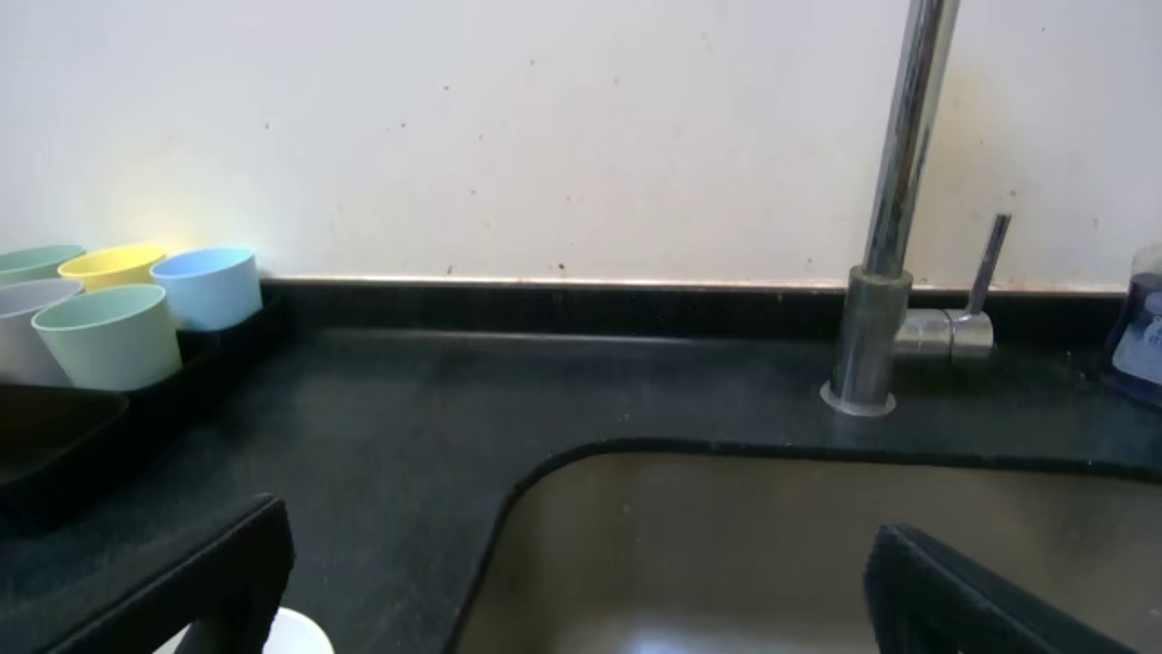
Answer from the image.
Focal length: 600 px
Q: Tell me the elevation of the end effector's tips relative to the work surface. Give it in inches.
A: I'd estimate 6.6 inches.
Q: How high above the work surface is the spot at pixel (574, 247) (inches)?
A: Its height is 3.0 inches.
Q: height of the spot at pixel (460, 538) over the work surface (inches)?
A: It's 0.0 inches up.
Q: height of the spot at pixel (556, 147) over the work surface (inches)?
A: It's 6.1 inches up.
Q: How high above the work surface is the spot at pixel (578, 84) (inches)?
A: Its height is 7.9 inches.
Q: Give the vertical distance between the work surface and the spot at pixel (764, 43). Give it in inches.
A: Its height is 8.8 inches.
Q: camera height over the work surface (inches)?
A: It's 9.6 inches up.
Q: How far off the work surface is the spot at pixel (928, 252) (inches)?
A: Its height is 2.7 inches.
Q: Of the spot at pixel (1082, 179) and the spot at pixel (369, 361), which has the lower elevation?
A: It's the spot at pixel (369, 361).
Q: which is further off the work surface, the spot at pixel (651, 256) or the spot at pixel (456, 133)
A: The spot at pixel (456, 133) is higher.
